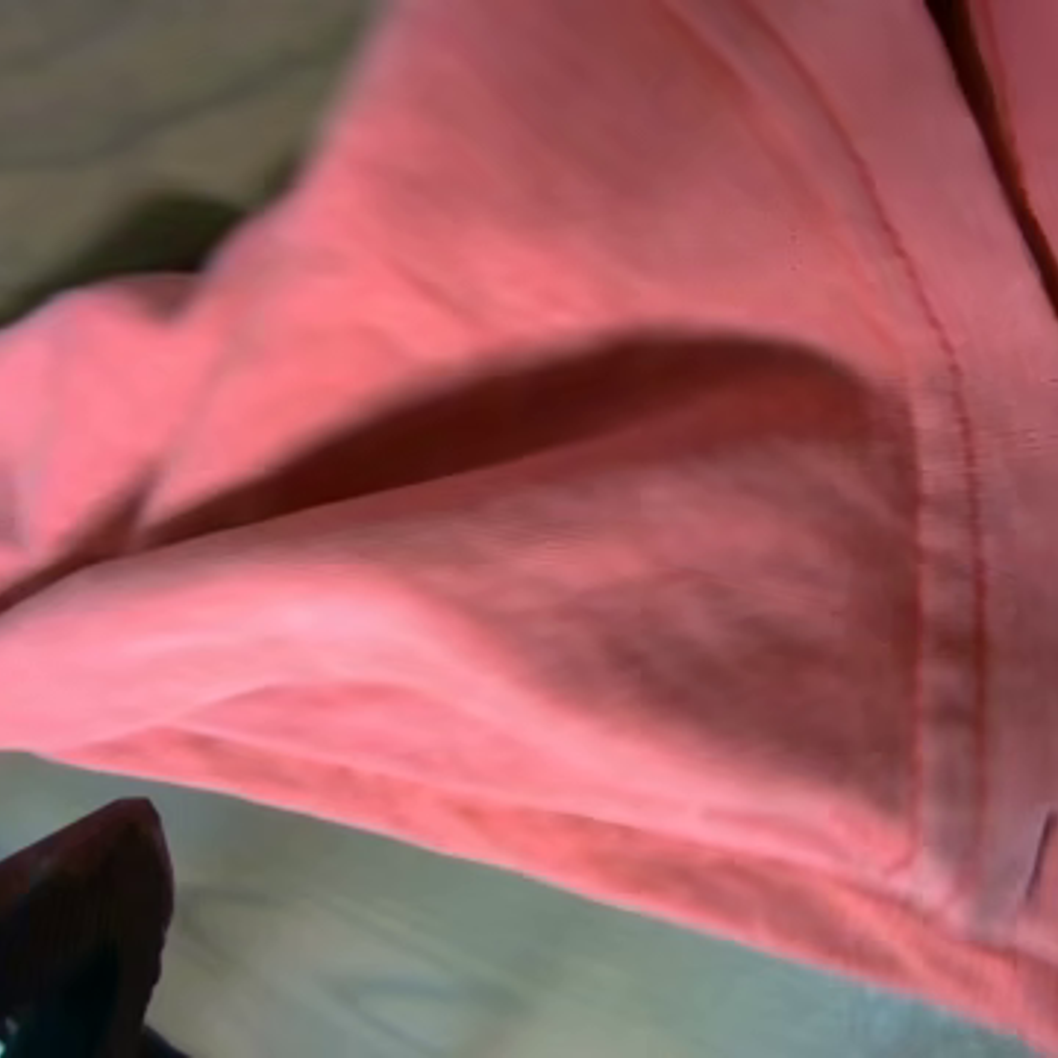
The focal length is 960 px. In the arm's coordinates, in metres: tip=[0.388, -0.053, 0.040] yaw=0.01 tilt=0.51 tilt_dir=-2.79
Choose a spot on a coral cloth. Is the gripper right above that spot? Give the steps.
Coral cloth: pixel (618, 530)
Going straight down, the gripper lands at: (726, 718)
Offset right in the picture ≈ -0.018 m
Offset up in the picture ≈ 0.017 m
Picture right, in the arm's axes = (cos(yaw), sin(yaw)) = (cos(0.01), sin(0.01)) = (1.000, 0.010)
Picture up, in the arm's axes = (-sin(yaw), cos(yaw)) = (-0.010, 1.000)
Move = offset right × picture right + offset up × picture up = -0.018 × (1.000, 0.010) + 0.017 × (-0.010, 1.000) = (-0.018, 0.017) m
Goal = tip + move = (0.388, -0.053) + (-0.018, 0.017) = (0.370, -0.036) m
Length of the move = √((-0.018)² + 0.017²) = 0.025 m
Lined up (within 0.02 m)? 0.025 ≥ 0.02, so no
